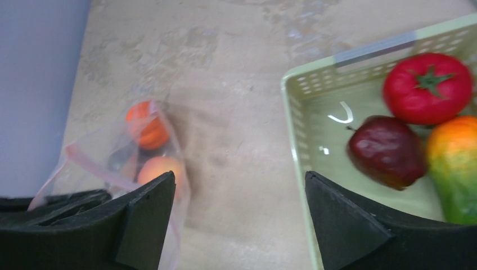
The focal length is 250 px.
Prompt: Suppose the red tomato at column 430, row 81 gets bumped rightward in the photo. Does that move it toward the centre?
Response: no

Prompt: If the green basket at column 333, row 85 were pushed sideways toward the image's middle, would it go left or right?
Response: left

